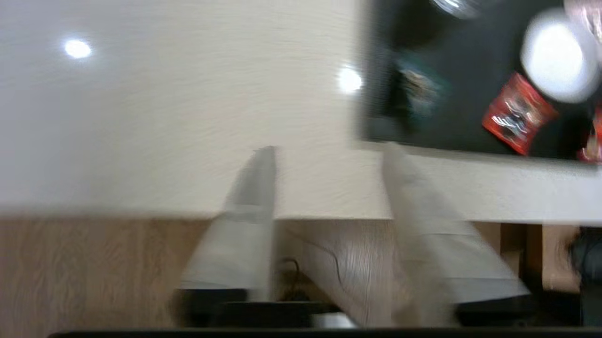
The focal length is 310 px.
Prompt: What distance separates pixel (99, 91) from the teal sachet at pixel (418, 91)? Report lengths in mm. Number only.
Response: 347

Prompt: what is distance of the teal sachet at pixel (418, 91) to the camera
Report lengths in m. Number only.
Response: 0.363

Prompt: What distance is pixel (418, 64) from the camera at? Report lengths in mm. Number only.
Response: 362

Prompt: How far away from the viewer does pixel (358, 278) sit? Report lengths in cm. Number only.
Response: 117.3

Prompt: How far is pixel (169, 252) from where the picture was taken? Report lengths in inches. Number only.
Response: 41.5

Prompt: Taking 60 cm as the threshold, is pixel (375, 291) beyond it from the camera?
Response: Yes.

